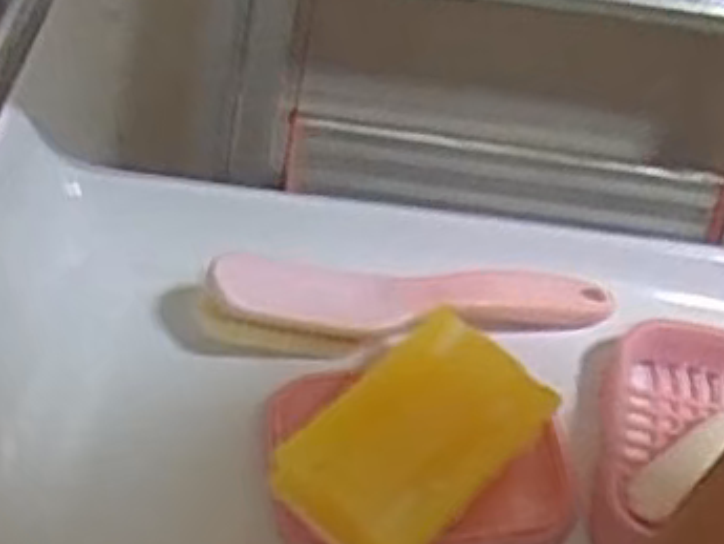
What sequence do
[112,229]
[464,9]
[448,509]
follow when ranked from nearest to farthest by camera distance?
[448,509] < [112,229] < [464,9]

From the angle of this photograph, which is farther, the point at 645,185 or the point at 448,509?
the point at 645,185

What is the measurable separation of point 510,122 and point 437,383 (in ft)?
1.65

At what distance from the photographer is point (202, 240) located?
2.022 ft

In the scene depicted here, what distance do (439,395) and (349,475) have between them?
2.27 inches

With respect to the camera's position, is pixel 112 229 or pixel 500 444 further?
pixel 112 229

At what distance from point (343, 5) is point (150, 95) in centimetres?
20.1

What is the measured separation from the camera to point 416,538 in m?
0.49

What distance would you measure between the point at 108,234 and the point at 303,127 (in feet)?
1.14

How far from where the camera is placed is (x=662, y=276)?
0.63 meters

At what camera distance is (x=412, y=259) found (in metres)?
0.64

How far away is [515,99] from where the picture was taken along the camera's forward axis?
98.9 cm

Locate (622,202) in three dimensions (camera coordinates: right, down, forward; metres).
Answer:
(0.198, -0.052, 0.975)

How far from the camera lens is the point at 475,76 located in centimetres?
97.7

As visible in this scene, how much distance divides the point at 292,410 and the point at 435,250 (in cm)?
12.4

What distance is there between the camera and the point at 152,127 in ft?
3.41

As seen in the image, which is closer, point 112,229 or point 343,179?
point 112,229

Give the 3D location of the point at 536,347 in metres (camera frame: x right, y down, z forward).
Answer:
(0.085, 0.037, 0.621)

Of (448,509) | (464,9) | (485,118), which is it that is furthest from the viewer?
(485,118)

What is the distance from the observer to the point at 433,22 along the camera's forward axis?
2.972ft

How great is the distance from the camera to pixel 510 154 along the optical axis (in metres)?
0.96

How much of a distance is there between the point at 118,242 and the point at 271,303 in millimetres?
94

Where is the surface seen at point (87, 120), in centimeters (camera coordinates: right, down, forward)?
(-22.8, -12.5, 103.1)
